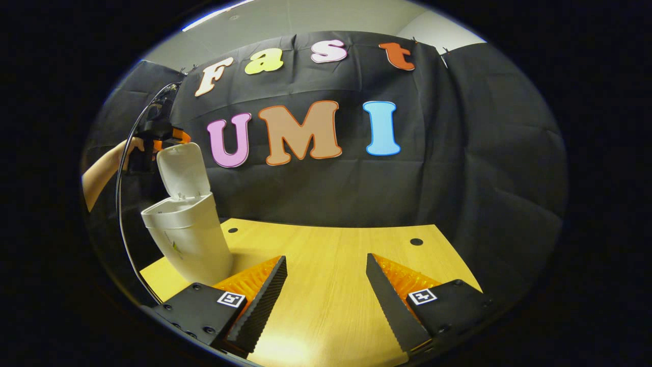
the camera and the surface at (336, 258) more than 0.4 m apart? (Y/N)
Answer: Y
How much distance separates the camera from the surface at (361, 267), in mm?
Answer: around 459 mm
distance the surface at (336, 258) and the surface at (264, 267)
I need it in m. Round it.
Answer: around 0.43 m
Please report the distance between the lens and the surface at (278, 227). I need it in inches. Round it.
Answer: around 30 in
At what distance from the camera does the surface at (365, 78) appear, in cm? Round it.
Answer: around 59 cm
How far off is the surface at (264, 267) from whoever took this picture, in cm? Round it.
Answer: around 12 cm
